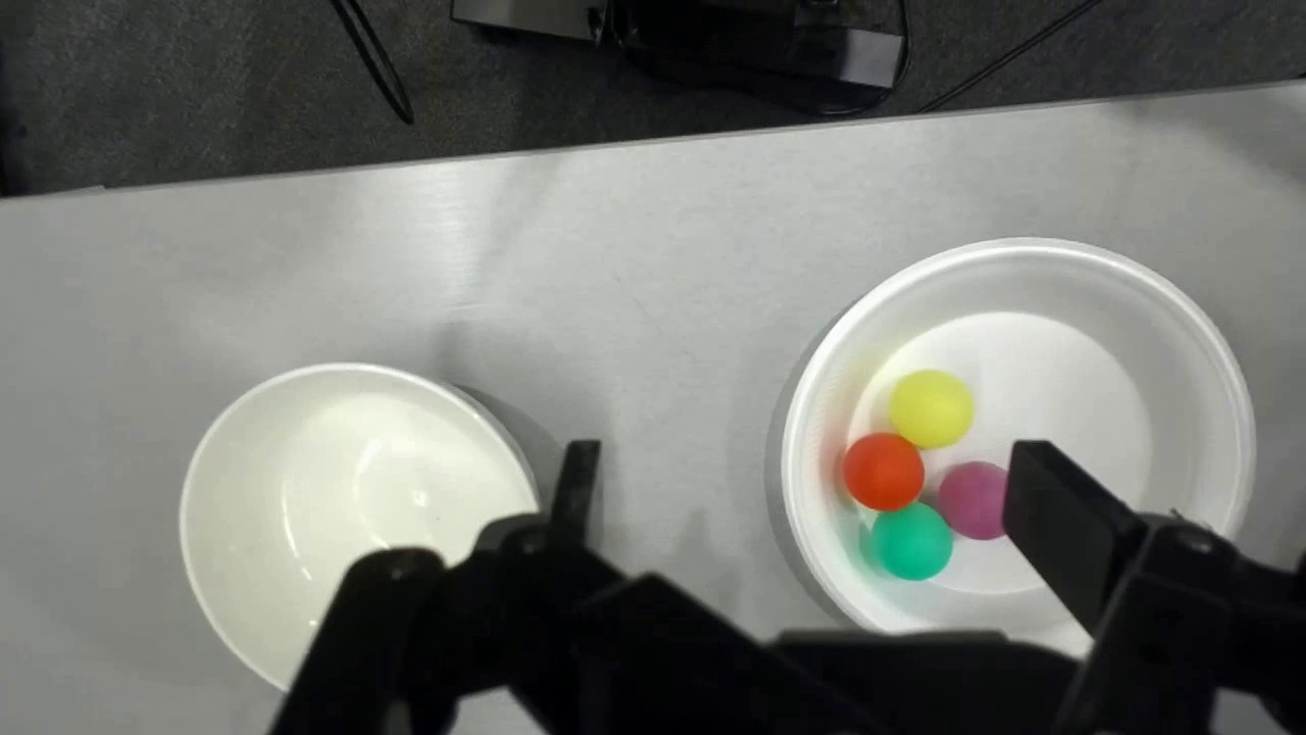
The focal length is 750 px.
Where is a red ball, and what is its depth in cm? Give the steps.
Location: (885, 473)
Opposite edges: (841, 471), (923, 471)
Size in the image = 923 - 841 = 82 px
Actual size ~ 3.9 cm
Distance = focal length * actual size / size in the image = 750 * 3.9 / 82 = 35.7 cm
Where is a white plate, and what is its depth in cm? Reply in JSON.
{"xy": [1071, 384], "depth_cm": 38.4}
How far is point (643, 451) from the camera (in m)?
0.413
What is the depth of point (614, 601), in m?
0.094
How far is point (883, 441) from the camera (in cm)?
36.9
